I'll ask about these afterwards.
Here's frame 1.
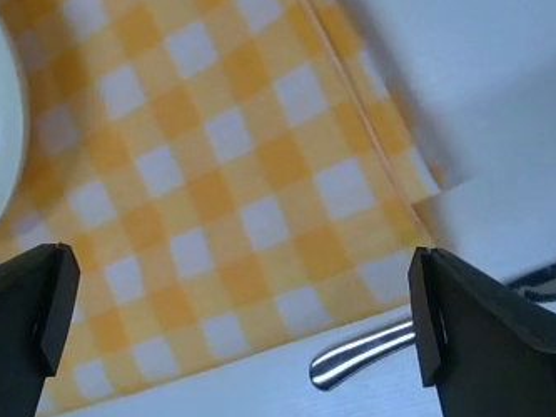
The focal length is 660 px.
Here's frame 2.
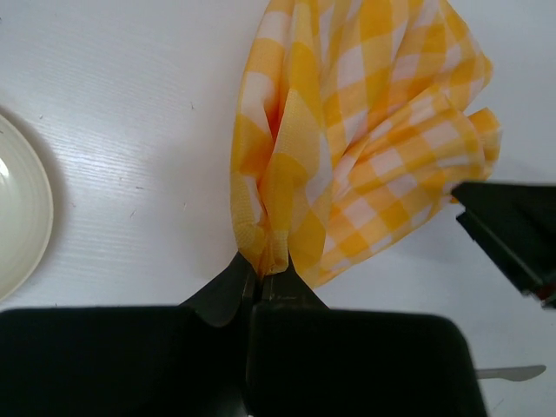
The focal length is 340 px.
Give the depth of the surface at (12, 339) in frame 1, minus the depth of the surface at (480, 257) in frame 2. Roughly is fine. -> -14 inches.
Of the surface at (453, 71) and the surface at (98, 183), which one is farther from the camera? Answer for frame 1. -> The surface at (98, 183).
